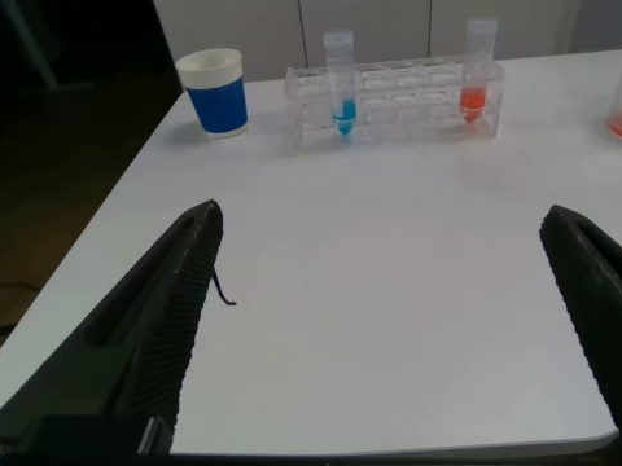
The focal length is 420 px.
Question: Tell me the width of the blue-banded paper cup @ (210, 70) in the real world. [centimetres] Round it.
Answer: roughly 6 centimetres

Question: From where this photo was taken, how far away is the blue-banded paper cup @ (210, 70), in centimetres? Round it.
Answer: roughly 47 centimetres

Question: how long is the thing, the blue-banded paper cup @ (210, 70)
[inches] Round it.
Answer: roughly 4 inches

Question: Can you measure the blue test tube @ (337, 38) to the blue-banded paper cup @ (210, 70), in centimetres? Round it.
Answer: roughly 15 centimetres

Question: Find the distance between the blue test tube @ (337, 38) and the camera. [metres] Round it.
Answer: roughly 0.44 metres

